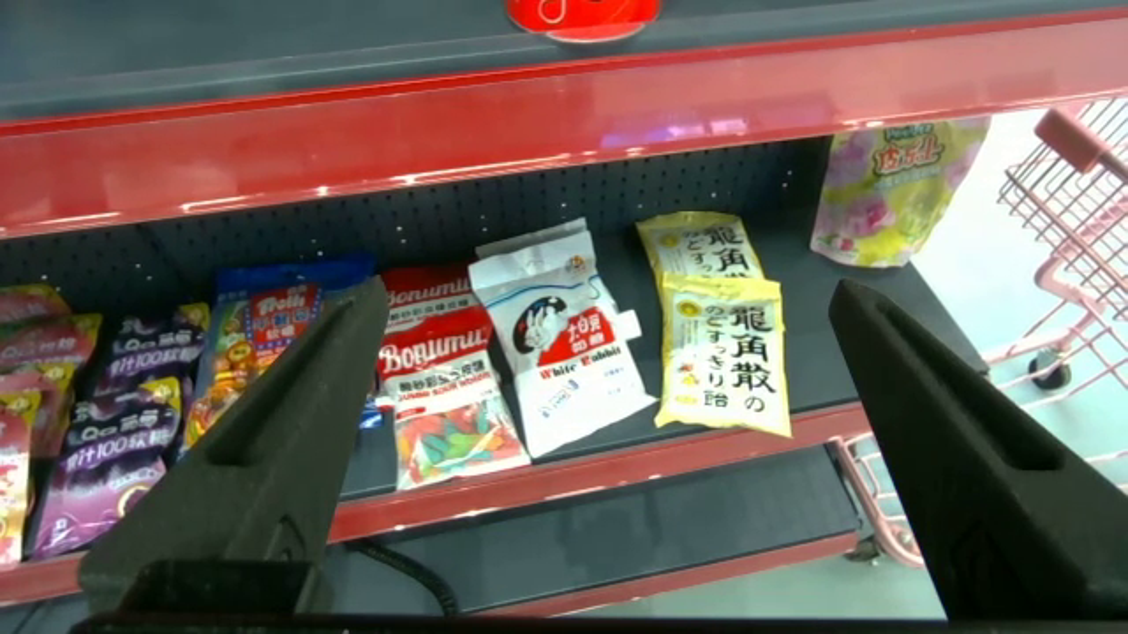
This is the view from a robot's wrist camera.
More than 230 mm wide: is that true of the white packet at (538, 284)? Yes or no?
No.
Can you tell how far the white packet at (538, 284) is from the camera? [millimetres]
625
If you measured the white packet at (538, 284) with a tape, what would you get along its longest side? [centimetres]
20.7
